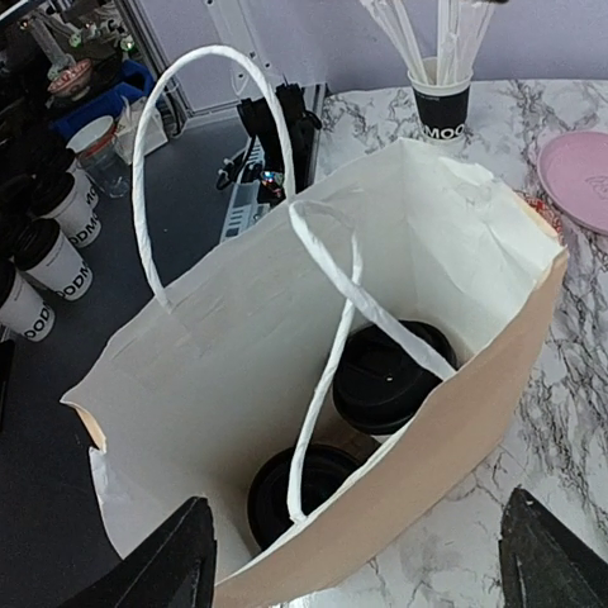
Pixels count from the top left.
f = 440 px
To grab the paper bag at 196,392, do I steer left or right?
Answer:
left
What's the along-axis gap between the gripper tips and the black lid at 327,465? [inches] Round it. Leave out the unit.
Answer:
6
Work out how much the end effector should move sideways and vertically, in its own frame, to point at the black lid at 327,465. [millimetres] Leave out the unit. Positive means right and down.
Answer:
(-18, 133)
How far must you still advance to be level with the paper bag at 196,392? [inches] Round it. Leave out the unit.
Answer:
5
